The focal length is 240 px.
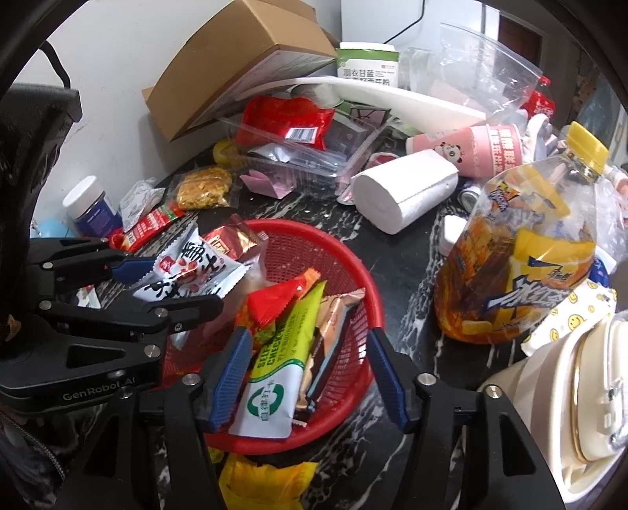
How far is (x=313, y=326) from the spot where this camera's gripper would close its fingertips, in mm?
26

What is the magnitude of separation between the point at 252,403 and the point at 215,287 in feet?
0.258

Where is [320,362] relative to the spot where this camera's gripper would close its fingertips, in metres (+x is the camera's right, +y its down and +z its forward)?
(0.006, 0.022, 0.013)

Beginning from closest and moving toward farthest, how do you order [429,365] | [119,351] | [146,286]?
[119,351], [146,286], [429,365]

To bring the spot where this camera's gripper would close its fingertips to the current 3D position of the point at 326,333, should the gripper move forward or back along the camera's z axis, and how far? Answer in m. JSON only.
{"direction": "forward", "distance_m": 0.021}

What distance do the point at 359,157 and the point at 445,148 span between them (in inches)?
5.09

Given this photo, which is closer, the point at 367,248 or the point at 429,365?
the point at 429,365

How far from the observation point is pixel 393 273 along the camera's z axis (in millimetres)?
236

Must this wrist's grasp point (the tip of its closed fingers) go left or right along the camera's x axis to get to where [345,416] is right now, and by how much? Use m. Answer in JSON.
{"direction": "right", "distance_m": 0.019}

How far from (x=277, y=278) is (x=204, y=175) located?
22.2cm

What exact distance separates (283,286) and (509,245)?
0.148 meters

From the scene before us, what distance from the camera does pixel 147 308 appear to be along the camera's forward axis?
0.098 metres

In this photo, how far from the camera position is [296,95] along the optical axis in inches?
12.54

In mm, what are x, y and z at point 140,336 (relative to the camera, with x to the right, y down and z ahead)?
(-74, 30, 85)

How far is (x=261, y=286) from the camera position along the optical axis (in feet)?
0.604

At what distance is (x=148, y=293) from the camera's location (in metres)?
0.119

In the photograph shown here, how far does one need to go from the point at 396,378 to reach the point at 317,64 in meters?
0.450

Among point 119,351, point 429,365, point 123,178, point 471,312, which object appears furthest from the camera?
point 123,178

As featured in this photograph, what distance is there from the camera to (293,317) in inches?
6.69

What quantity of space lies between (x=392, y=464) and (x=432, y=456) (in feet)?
0.460

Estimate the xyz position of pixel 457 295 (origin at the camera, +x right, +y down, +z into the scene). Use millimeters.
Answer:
(111, 20, 156)

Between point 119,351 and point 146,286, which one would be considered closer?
point 119,351

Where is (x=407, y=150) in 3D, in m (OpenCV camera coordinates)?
(0.148, -0.175, 0.310)

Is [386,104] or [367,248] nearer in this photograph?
[367,248]

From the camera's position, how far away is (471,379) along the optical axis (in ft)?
0.539

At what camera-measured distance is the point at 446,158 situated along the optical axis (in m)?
0.270

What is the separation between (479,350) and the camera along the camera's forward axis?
17.9 centimetres
